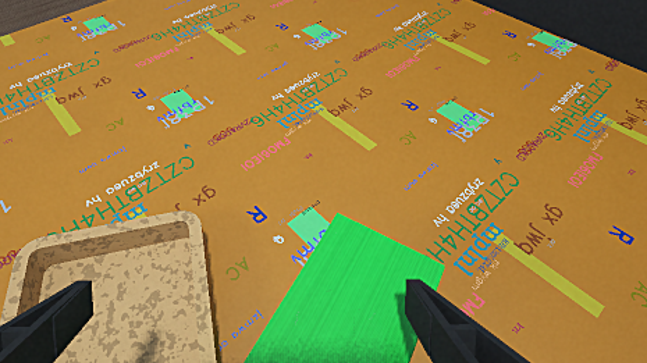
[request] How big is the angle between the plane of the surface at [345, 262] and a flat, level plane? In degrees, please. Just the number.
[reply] 0
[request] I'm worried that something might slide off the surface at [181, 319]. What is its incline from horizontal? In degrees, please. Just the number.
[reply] 0
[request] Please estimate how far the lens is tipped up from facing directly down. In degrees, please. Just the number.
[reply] 38
